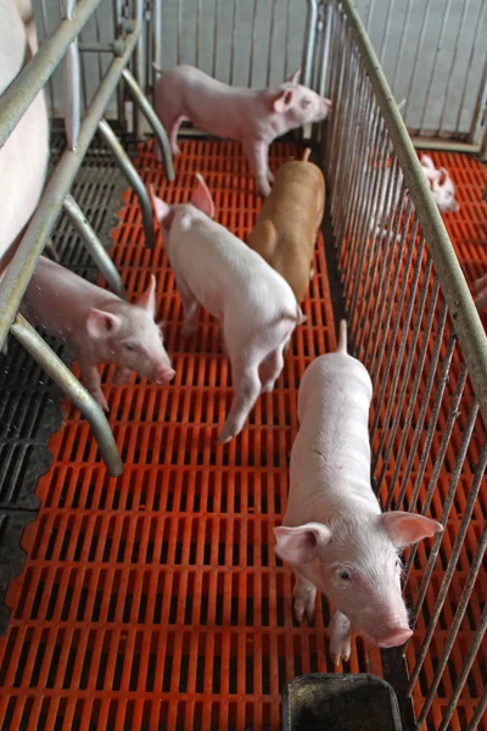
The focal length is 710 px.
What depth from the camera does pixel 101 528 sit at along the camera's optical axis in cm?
198

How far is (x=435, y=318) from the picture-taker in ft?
8.92

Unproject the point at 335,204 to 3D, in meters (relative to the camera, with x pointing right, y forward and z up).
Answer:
(0.42, 3.21, 0.73)

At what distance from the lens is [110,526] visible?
6.57 feet

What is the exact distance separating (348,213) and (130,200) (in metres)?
1.07

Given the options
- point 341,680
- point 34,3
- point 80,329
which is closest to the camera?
point 341,680

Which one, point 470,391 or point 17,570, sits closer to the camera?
point 17,570

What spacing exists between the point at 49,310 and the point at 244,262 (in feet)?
2.18

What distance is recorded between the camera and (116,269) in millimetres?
2734

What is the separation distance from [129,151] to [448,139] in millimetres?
1755

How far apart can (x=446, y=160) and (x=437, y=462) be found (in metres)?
2.75

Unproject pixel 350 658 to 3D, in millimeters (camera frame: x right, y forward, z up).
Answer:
(261, 1731, -717)

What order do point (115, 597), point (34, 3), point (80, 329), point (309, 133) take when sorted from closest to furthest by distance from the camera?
point (115, 597) < point (80, 329) < point (309, 133) < point (34, 3)

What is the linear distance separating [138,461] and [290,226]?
3.41 ft

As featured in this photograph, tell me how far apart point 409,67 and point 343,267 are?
3.13 m

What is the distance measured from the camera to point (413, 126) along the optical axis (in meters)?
4.51

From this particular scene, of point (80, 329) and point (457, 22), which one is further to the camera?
point (457, 22)

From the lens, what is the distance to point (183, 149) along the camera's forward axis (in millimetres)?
3779

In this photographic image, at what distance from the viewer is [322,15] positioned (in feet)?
11.3

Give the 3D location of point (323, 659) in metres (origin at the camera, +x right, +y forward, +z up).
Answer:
(0.20, 1.73, -0.72)

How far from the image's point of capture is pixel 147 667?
1703mm

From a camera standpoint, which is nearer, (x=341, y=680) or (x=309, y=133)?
(x=341, y=680)

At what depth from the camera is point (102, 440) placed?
2.04 meters
